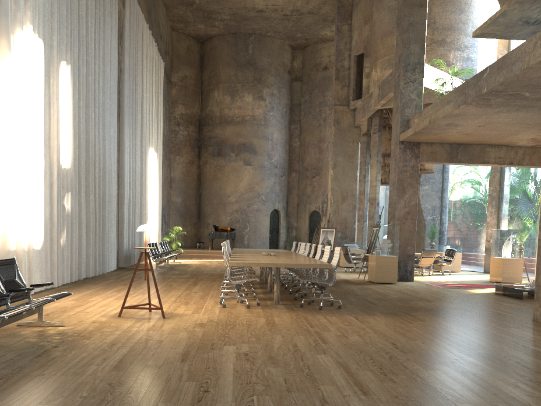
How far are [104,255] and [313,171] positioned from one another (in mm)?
17042

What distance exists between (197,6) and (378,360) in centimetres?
2318

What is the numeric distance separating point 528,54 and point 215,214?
67.8ft

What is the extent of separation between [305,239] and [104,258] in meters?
16.7

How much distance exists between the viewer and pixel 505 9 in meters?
11.7

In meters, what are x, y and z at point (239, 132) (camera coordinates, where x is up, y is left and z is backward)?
(3.62, 1.60, -27.69)

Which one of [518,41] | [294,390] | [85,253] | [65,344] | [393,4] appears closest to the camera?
[294,390]

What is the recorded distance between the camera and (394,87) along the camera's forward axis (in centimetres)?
1517

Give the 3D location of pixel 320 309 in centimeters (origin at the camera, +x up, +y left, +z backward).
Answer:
(-171, -81, -812)

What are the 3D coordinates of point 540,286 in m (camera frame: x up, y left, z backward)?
(-1.23, -4.02, -7.51)

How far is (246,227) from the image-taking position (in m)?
27.4

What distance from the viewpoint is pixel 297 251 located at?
13864 mm

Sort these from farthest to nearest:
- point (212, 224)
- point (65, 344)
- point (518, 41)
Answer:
point (518, 41), point (212, 224), point (65, 344)

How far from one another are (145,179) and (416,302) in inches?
492

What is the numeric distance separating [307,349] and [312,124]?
24.4m

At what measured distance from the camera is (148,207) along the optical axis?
19.9 m

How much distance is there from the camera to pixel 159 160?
22586 millimetres

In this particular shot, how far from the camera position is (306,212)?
94.4ft

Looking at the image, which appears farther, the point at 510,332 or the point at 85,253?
the point at 85,253

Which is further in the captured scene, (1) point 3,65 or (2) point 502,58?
(2) point 502,58

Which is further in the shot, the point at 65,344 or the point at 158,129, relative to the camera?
the point at 158,129

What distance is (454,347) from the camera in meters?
5.49

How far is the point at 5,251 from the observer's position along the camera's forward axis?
7.64 meters
